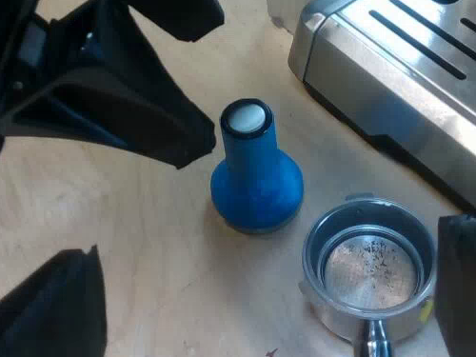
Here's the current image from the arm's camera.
- the blue tamper est. width (inches): 1.7
